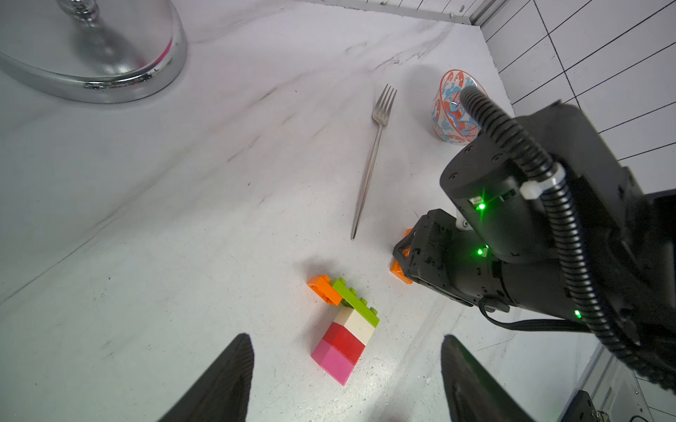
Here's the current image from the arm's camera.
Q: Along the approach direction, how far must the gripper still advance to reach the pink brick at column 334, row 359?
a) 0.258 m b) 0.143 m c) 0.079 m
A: c
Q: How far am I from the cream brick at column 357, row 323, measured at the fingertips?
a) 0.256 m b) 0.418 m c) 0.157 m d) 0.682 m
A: c
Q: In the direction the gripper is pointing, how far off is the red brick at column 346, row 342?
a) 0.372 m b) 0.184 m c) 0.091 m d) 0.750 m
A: c
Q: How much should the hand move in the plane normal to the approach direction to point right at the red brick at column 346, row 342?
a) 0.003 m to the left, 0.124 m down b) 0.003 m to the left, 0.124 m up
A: a
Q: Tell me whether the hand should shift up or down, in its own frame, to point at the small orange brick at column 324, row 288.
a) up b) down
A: b
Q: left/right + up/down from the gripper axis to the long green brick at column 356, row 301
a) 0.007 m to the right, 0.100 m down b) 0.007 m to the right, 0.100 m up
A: a
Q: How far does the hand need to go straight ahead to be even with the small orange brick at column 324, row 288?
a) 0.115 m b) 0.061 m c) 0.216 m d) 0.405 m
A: a
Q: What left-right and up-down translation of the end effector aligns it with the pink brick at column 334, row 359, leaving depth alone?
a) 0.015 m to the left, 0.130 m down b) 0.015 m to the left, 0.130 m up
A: a
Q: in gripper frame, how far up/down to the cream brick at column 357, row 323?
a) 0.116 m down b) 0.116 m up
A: a
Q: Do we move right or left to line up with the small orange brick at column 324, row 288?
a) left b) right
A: a
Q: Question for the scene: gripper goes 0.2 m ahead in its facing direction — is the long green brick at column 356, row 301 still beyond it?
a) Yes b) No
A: b
